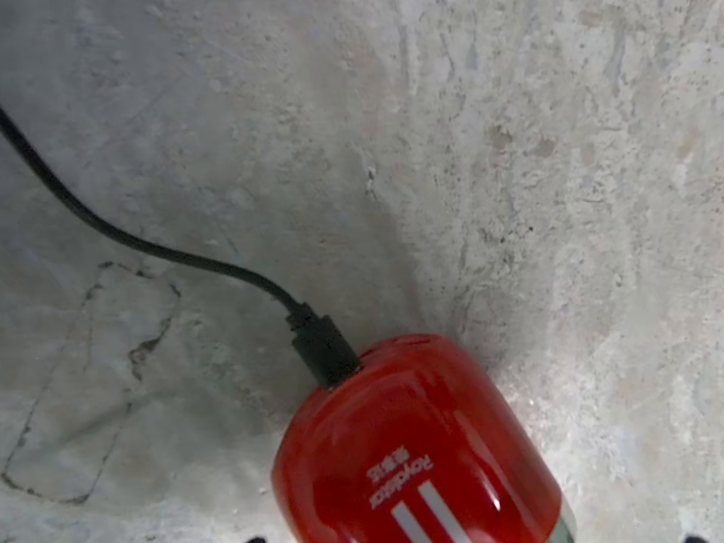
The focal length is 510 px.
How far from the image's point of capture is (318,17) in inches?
5.25

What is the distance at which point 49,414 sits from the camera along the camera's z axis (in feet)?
0.46

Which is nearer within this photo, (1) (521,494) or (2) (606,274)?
(1) (521,494)

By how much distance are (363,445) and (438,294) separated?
4.5 cm

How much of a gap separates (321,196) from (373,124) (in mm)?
22

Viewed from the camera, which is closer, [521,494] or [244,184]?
[521,494]

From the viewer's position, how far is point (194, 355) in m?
0.14

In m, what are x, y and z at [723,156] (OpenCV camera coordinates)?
(0.112, -0.034, 0.138)

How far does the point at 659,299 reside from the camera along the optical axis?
0.14m

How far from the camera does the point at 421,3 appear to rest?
0.437 feet

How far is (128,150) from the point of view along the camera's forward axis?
135 mm

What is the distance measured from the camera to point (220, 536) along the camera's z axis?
0.14 metres

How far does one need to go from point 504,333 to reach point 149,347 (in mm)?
91

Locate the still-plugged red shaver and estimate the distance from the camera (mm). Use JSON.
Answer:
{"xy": [417, 506], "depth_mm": 108}

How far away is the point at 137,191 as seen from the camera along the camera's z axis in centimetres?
13.6

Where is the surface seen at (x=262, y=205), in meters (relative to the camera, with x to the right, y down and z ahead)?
(-0.023, -0.016, 0.137)

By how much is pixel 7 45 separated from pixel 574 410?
0.17m
